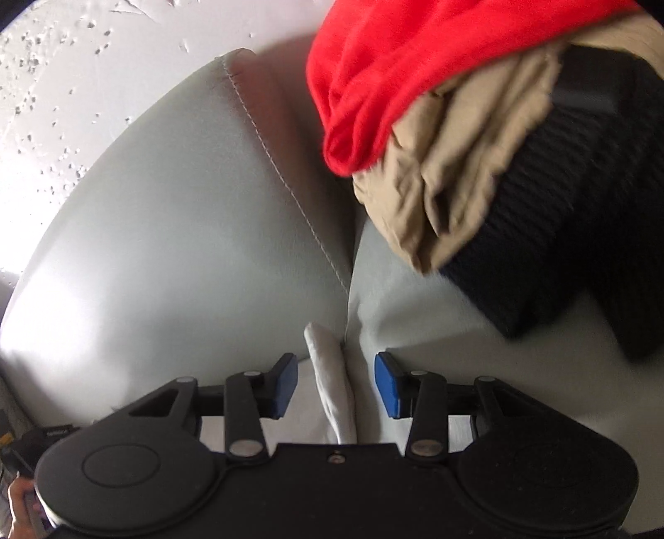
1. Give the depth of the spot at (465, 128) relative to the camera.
9.6 centimetres
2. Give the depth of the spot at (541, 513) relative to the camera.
3.2 centimetres
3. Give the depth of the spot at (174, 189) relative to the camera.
21.9 centimetres
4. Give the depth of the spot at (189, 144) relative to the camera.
20.6 centimetres
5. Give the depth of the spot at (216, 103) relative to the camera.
19.5 centimetres
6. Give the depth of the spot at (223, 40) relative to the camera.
23.7 centimetres
